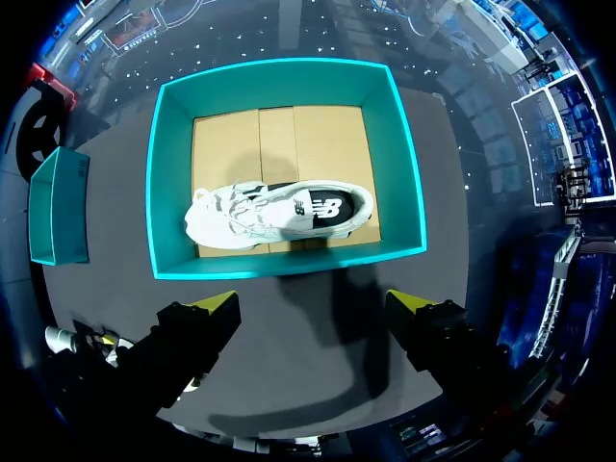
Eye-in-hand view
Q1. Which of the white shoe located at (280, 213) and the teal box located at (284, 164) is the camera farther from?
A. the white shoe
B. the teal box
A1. B

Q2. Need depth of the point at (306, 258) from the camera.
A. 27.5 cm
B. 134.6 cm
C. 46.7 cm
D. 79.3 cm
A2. A

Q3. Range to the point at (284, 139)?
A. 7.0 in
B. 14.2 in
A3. B

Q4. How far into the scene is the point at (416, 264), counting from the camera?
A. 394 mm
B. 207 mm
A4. A

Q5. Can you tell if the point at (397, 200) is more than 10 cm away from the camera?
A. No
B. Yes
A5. B

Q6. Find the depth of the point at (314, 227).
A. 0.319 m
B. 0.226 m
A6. A

